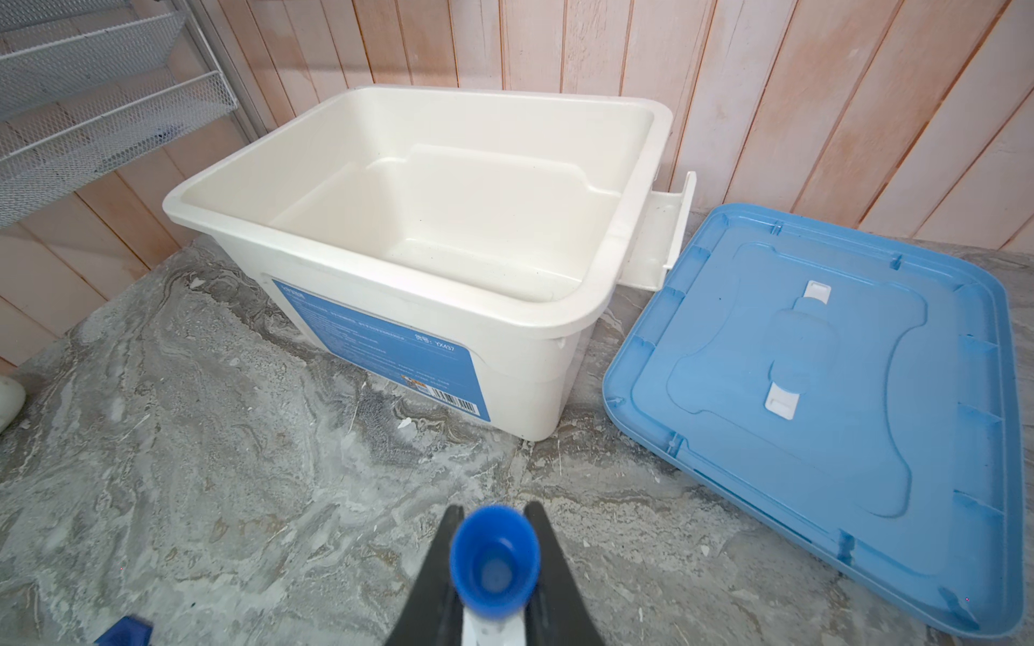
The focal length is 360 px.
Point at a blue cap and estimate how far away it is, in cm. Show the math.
Position in the image: (493, 555)
Opposite edges: (449, 562), (539, 562)
Apparent span = 539 - 449 = 90 px
Physical span: about 1.7 cm
Distance from the camera = focal length * physical span / apparent span = 360 * 1.7 / 90 = 6.8 cm
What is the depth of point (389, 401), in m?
0.336
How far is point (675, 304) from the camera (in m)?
0.363
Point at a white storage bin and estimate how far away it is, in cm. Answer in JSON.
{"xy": [436, 223], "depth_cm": 45.0}
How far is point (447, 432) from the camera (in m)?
0.310
